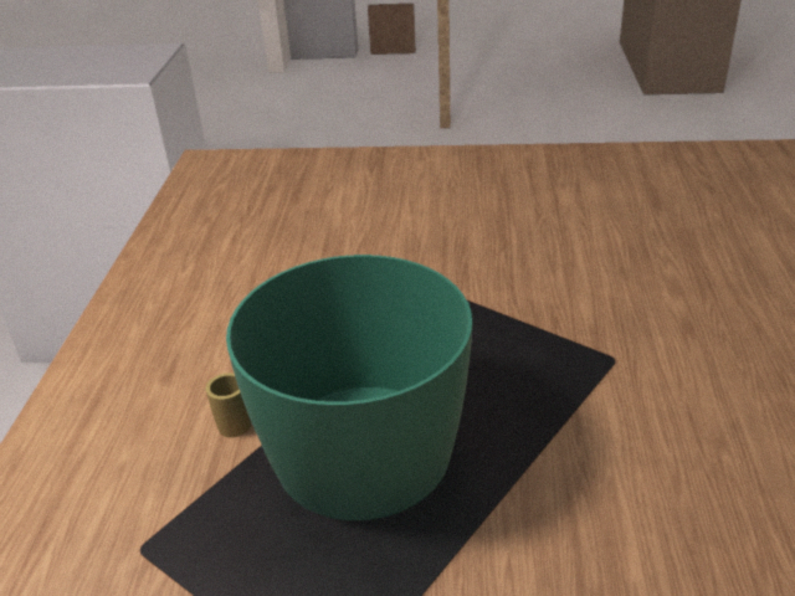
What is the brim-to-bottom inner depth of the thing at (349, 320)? About 15 cm
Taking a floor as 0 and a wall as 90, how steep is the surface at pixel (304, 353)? About 81°
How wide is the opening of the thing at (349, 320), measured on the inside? About 20 cm
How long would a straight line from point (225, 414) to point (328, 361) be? About 11 cm
